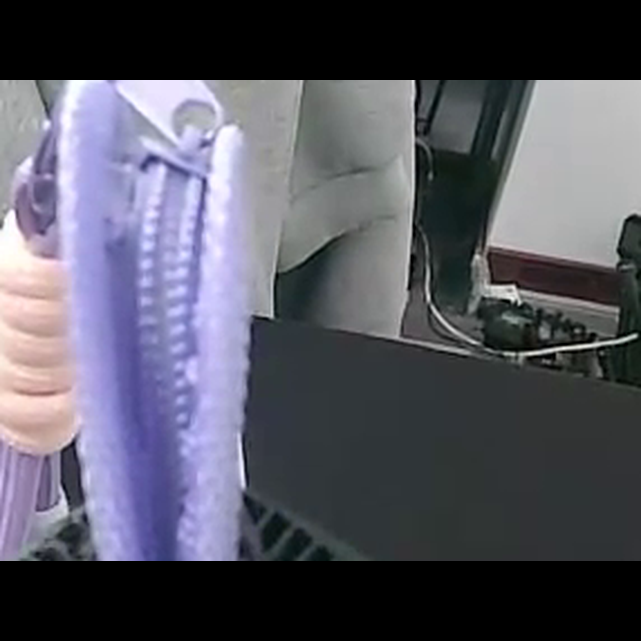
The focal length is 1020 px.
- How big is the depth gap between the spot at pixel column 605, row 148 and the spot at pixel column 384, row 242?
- Roughly 614mm farther from the camera.
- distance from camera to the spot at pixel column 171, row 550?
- 109mm or so.
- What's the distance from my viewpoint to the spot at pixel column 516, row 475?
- I'd say 419mm.
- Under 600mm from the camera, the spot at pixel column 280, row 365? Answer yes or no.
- yes
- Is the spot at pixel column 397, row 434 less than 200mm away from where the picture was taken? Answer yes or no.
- no
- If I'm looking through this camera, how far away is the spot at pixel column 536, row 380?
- Looks like 467mm.
